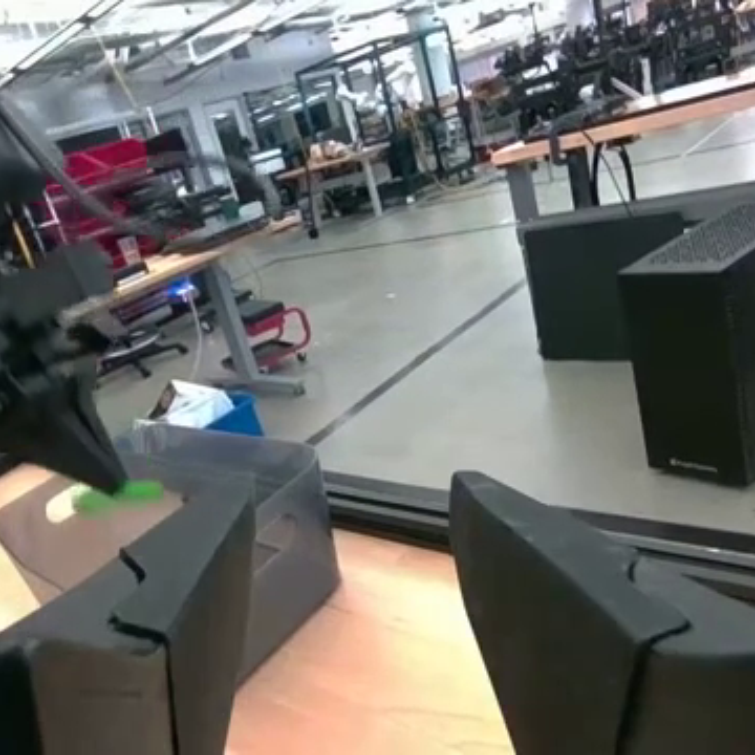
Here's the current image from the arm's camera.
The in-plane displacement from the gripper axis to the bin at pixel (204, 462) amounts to 7 cm to the left and 16 cm down.
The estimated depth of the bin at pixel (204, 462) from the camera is 47 cm.
